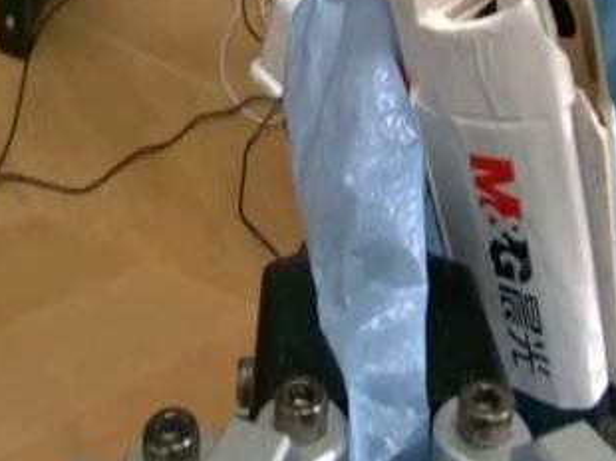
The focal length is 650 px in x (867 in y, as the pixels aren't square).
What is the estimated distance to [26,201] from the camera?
1019 millimetres

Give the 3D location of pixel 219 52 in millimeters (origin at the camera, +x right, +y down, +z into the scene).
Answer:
(-187, -287, 1385)

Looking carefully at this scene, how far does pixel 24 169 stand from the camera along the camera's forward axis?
1.048 meters

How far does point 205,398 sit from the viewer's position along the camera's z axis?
947mm

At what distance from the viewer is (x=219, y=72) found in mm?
1348

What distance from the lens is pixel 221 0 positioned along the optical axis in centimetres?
147.8

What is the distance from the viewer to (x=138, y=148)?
3.797 feet

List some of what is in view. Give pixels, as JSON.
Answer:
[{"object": "white printed carton", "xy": [517, 161]}]

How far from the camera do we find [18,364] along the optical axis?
0.877 m

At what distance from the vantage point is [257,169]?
4.049 feet

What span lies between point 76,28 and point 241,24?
0.367 metres

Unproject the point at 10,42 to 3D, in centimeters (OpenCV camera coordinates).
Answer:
(-52.9, -25.2, 114.6)

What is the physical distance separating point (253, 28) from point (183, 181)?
0.429 metres
